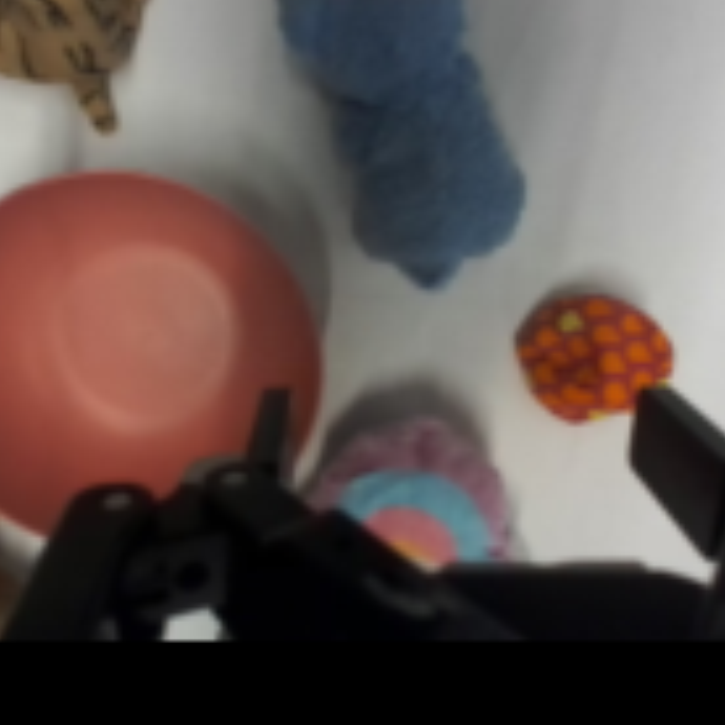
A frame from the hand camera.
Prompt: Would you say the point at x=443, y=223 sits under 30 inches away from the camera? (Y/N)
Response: Y.

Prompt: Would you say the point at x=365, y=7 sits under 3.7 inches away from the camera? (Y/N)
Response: N.

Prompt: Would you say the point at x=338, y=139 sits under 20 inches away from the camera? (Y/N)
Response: Y.

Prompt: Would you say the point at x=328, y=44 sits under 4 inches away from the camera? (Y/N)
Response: N.

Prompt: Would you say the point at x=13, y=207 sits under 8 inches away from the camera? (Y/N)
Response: N.

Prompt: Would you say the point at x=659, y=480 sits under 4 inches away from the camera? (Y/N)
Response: N.

